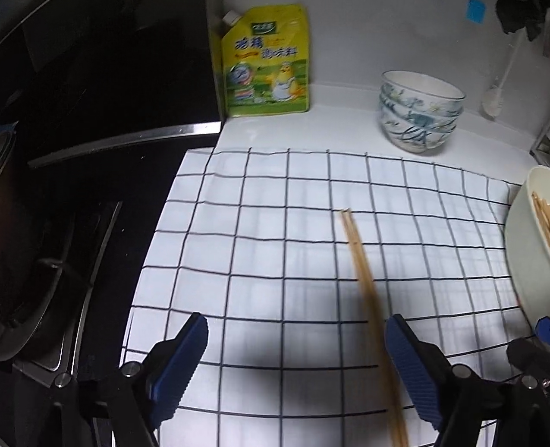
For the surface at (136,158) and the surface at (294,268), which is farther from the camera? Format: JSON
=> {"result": "surface at (136,158)"}
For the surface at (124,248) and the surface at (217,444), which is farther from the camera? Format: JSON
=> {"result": "surface at (124,248)"}
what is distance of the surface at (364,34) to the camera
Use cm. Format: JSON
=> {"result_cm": 30.5}
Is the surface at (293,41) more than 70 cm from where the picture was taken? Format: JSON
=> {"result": false}
